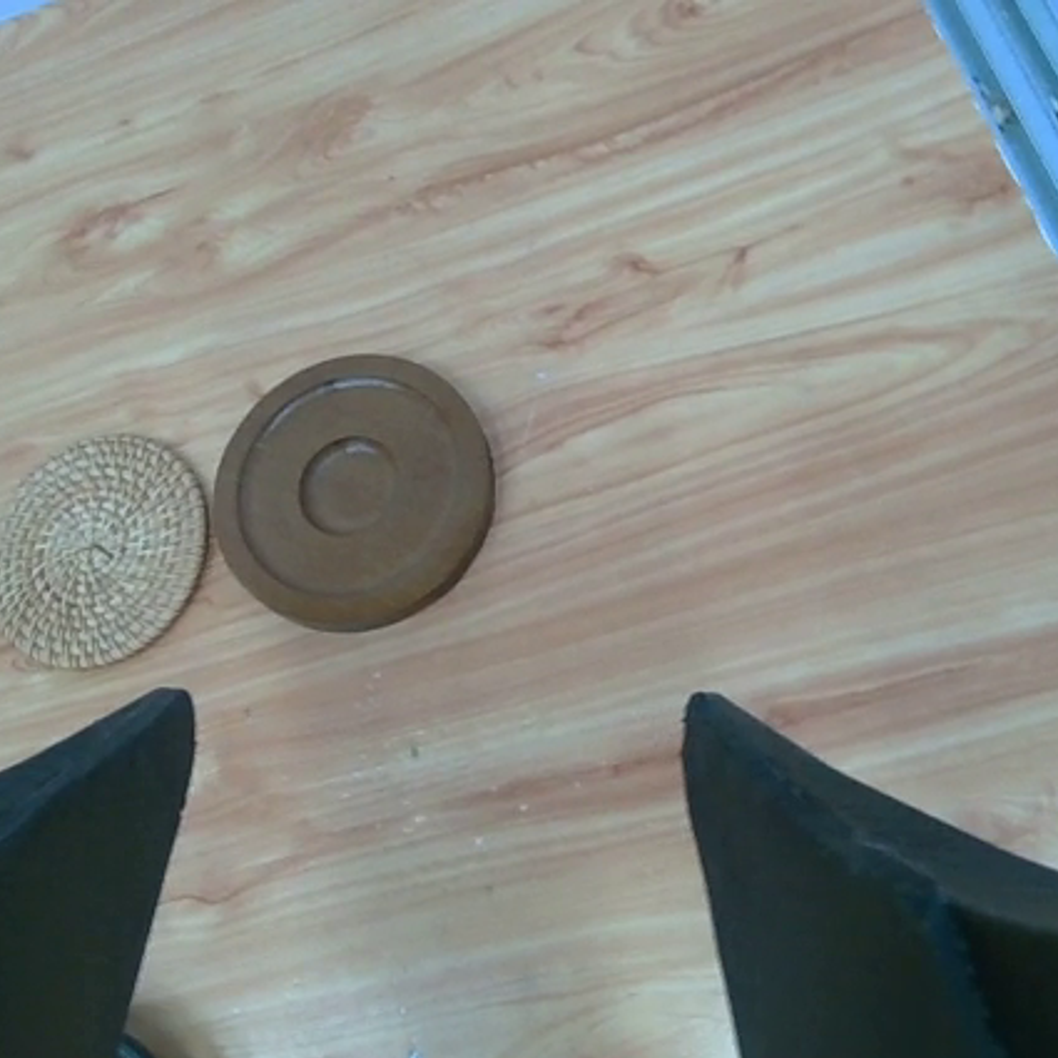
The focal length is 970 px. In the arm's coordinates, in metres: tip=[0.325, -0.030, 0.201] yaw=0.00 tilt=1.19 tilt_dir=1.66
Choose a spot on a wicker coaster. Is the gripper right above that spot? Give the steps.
Wicker coaster: pixel (98, 553)
Spot straight below the gripper: (570, 821)
Error right in the image ≈ -0.185 m
Error up in the image ≈ 0.106 m
Image right, in the arm's axes = (cos(yaw), sin(yaw)) = (cos(0.00), sin(0.00)) = (1.000, 0.000)
Image up, in the arm's axes = (-sin(yaw), cos(yaw)) = (0.000, 1.000)
Move = error right × image right + error up × image up = -0.185 × (1.000, 0.000) + 0.106 × (0.000, 1.000) = (-0.185, 0.106) m
New position = tip + move = (0.325, -0.030) + (-0.185, 0.106) = (0.140, 0.076) m
Length of the move = √((-0.185)² + 0.106²) = 0.213 m
Lined up (within 0.02 m)? 0.213 ≥ 0.02, so no
